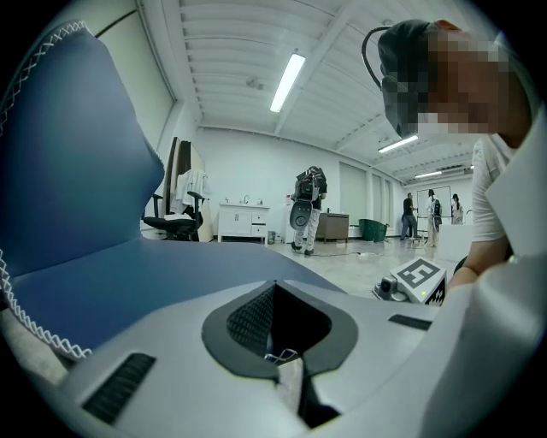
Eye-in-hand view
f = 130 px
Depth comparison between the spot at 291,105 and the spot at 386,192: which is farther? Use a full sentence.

In terms of distance to the camera, between the spot at 291,105 and the spot at 386,192 the larger belongs to the spot at 386,192.

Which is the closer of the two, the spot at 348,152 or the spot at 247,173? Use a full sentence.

Between the spot at 247,173 and the spot at 348,152, the nearer to the camera turns out to be the spot at 247,173.

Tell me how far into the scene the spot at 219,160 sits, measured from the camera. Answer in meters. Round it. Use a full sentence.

The spot at 219,160 lies at roughly 2.9 m from the camera.

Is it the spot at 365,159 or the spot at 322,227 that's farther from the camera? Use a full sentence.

Between the spot at 365,159 and the spot at 322,227, the more distant from the lens is the spot at 365,159.

